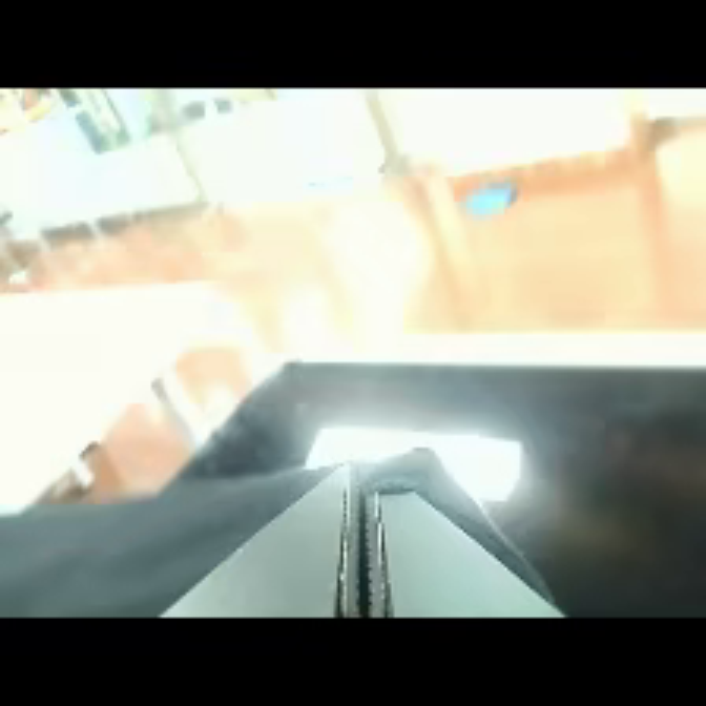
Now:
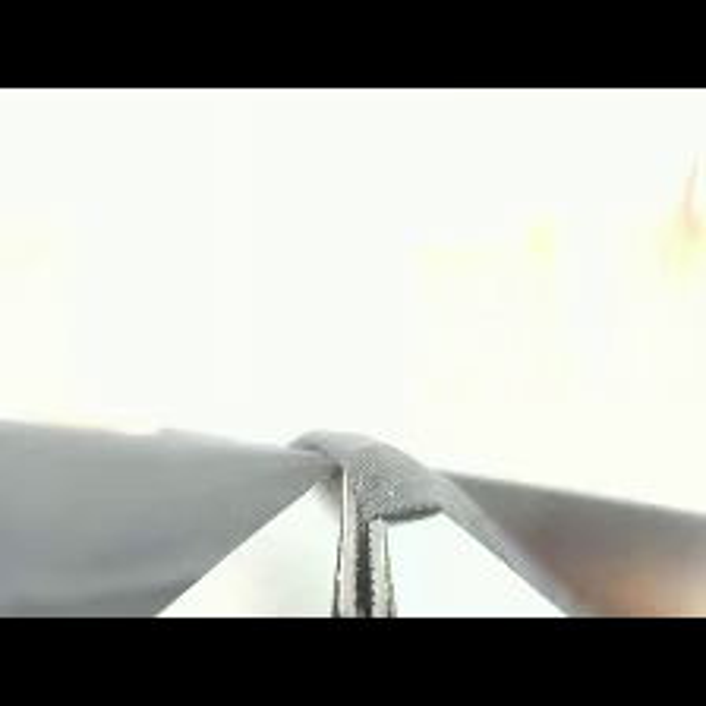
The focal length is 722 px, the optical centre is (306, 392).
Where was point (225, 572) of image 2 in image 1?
on the gripper
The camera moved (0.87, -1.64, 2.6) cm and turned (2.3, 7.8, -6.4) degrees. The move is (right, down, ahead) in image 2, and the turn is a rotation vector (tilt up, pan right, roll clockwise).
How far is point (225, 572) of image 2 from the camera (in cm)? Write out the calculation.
Same point in image 1: it moves with the camera, so can't triangulate
Estimated depth ≈ 11.5 cm
